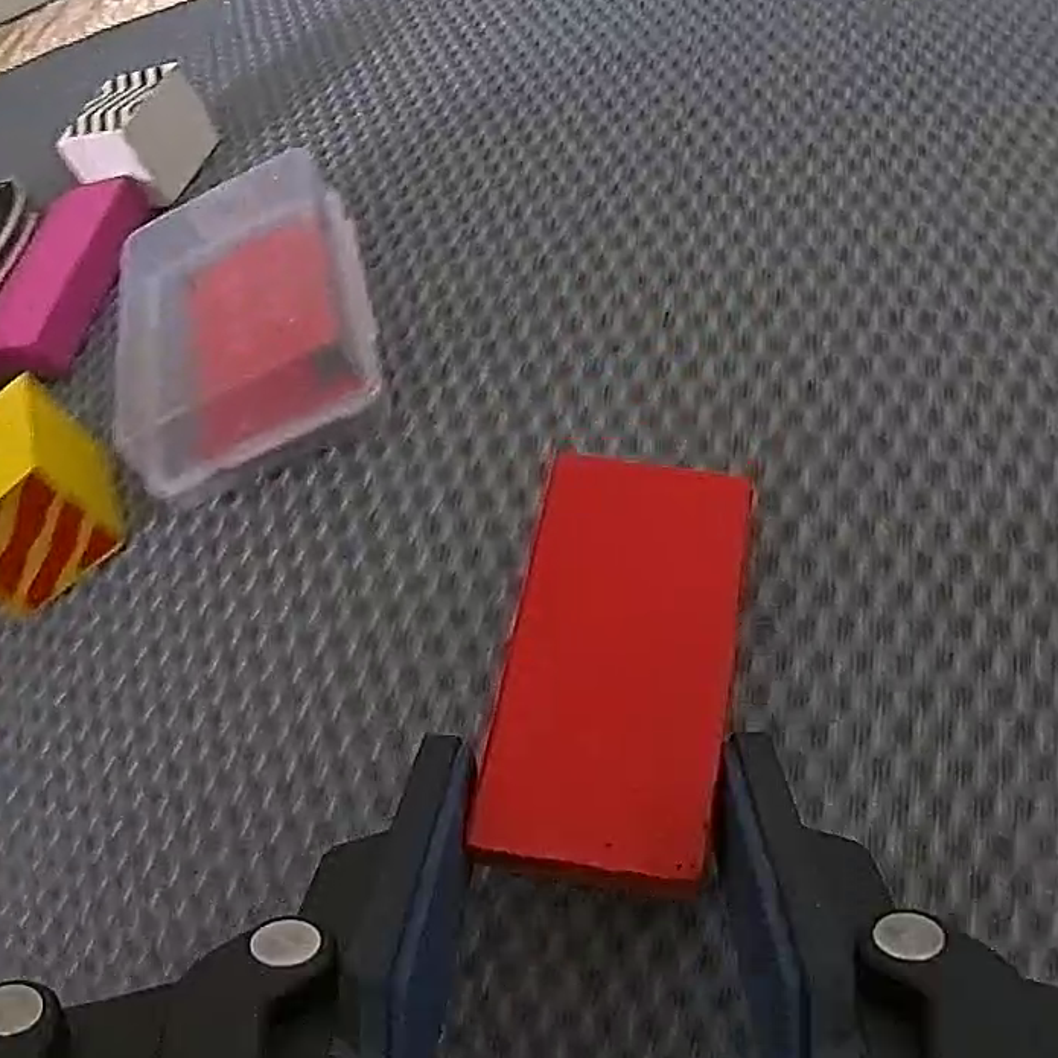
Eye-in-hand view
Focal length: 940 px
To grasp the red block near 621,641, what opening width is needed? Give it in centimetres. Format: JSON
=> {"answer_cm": 2.9}
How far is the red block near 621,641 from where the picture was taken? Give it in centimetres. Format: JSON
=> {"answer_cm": 11.9}
